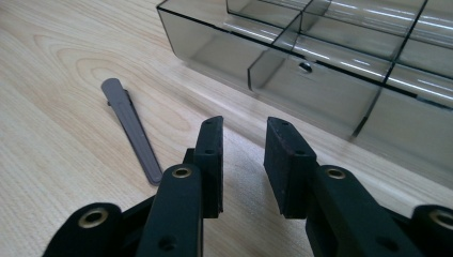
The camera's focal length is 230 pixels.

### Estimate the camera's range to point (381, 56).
15.0 centimeters

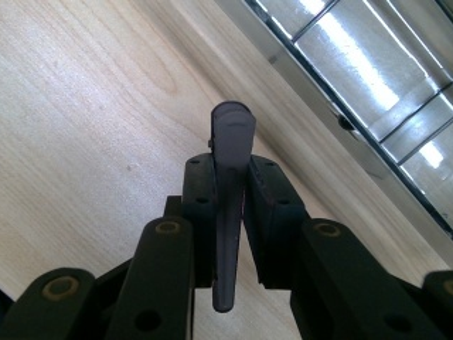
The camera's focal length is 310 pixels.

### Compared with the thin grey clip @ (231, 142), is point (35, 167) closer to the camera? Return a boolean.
false

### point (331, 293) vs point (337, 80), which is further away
point (337, 80)

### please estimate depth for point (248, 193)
9.5 centimeters

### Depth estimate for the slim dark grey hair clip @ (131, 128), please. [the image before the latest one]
13.6 centimeters

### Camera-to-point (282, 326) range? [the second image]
15.9 centimeters

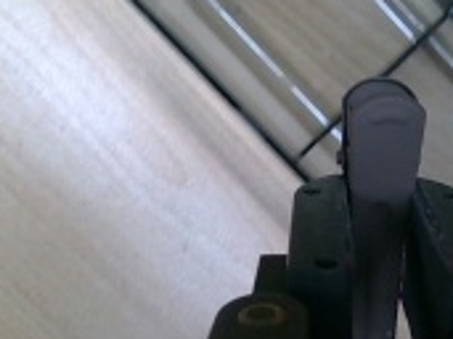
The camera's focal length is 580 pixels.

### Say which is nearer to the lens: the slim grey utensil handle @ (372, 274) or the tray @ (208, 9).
the slim grey utensil handle

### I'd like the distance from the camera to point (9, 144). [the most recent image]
20.2 centimeters

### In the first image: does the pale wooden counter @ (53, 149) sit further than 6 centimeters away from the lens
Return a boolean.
true

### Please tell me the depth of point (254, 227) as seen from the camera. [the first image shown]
10.3 centimeters

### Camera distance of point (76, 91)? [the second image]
13.2 centimeters

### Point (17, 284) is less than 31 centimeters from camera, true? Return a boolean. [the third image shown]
true

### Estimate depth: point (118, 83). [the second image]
13.2 centimeters

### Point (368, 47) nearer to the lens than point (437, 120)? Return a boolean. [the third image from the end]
false

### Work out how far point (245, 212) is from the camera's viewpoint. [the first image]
10.7 centimeters

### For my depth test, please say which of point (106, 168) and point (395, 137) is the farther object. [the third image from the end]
point (106, 168)

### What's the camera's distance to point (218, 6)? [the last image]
18.4 centimeters

